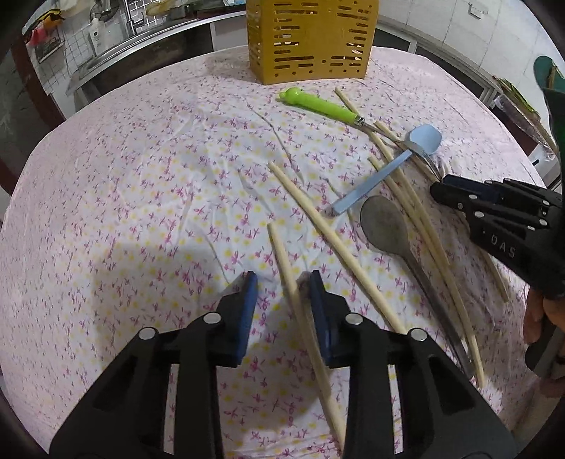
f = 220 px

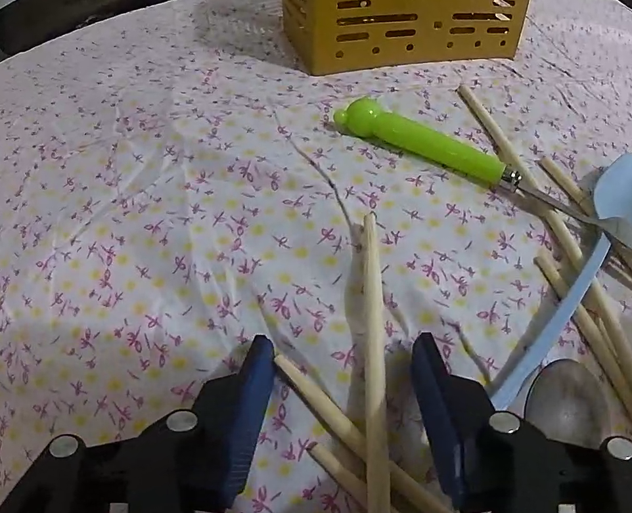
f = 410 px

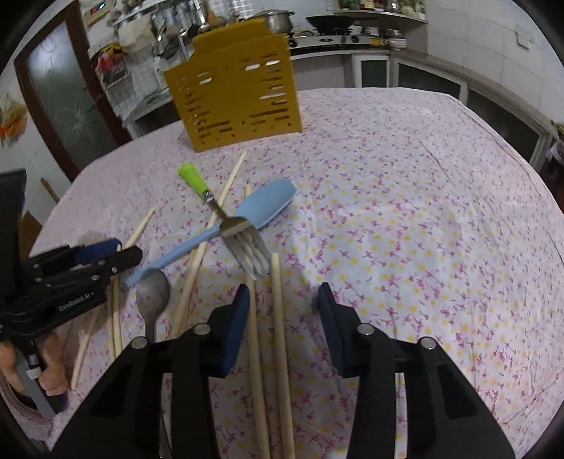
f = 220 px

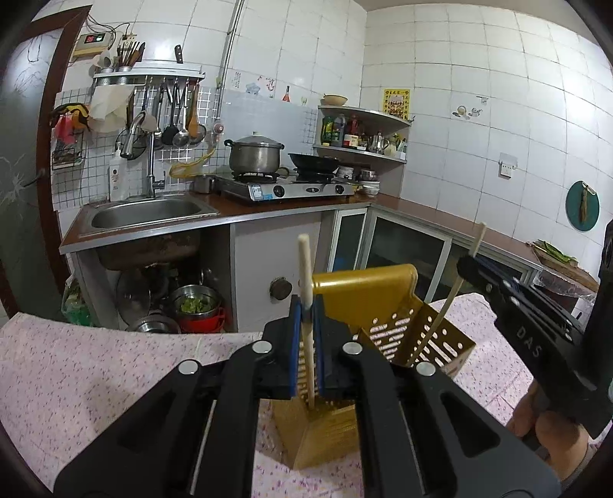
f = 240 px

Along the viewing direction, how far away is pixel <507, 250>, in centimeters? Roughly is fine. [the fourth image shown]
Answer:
88 cm.
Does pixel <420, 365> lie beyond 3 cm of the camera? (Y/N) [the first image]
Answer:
Y.
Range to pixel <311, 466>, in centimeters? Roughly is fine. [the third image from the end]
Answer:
11 cm.
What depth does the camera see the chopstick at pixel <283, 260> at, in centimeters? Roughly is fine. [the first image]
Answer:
13 cm.
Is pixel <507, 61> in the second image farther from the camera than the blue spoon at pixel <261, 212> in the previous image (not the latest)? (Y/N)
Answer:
Y.
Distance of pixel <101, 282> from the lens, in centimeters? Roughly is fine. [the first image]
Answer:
11 cm.
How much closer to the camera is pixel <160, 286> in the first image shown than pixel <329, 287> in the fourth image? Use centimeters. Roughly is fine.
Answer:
4 cm.
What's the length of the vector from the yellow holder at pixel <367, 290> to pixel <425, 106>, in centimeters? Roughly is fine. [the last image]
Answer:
194 cm.
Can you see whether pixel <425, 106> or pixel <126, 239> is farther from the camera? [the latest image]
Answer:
Pixel <425, 106>.
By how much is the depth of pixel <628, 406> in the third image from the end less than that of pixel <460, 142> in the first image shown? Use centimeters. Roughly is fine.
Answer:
9 cm.
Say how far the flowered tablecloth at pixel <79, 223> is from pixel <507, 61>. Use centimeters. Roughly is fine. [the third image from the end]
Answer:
27 cm.
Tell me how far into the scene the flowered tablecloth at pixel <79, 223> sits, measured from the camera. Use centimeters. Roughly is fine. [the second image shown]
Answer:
16 cm.
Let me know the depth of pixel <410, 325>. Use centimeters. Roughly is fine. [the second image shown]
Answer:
13 cm.
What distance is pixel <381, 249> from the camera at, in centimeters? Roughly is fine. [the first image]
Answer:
13 cm.
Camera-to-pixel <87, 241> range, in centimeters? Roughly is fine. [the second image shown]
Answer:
15 cm.
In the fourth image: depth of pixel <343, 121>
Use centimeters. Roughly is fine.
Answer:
160 cm.
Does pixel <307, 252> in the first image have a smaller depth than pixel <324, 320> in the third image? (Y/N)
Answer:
N.
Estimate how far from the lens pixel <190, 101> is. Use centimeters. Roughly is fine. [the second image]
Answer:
20 cm.
